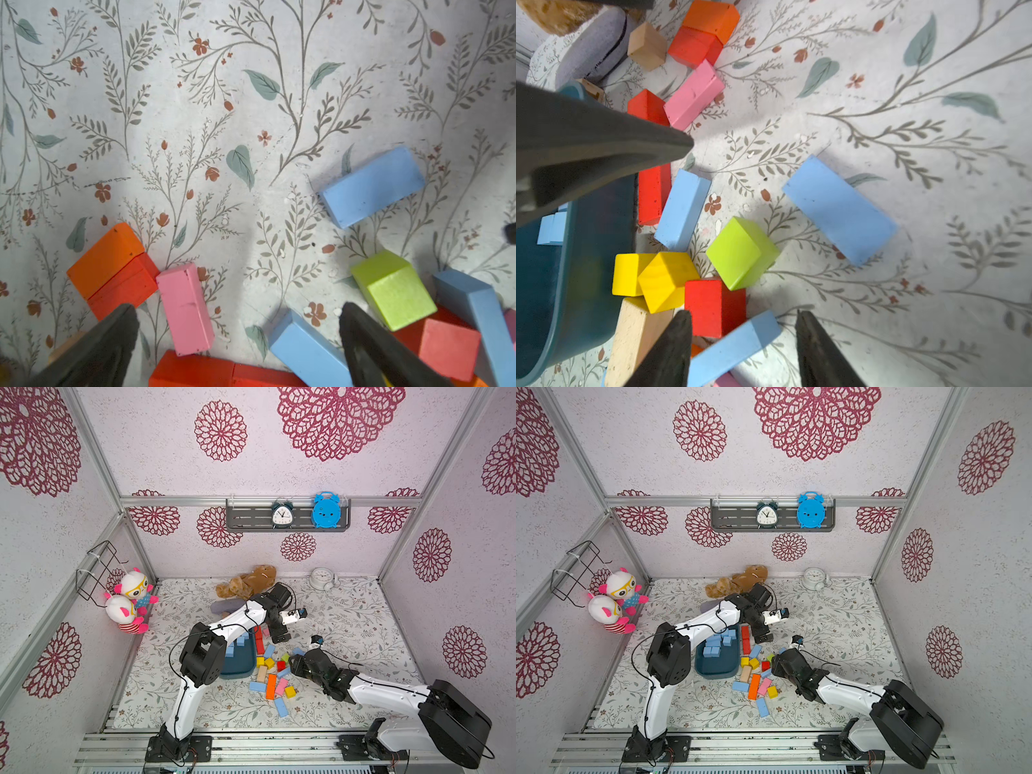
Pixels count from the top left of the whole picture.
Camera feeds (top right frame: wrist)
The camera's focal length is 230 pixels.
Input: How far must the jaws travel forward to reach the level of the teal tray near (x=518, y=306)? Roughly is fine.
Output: About 11 cm
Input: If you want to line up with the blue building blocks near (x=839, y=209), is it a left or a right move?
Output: Right
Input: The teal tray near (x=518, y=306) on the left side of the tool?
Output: Yes
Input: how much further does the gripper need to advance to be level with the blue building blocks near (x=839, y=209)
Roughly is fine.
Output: About 5 cm
